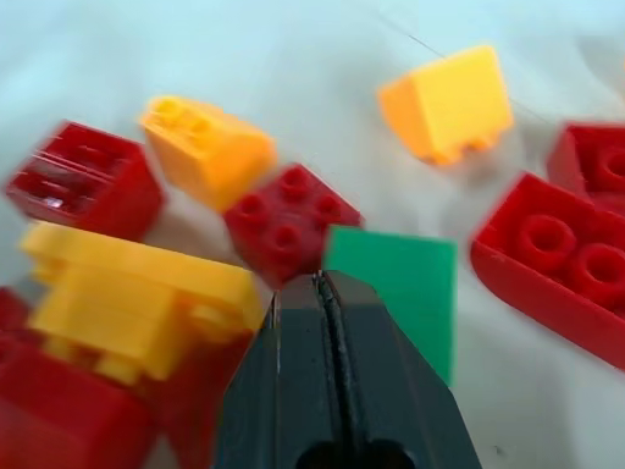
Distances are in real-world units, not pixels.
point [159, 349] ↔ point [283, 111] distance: 3.8 in
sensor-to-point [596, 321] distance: 4.1 in
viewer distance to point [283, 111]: 6.6 in
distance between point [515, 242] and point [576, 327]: 0.9 in
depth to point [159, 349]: 3.9 in
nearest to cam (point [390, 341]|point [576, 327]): Point [390, 341]
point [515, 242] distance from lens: 4.5 in
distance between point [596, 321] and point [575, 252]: 0.6 in
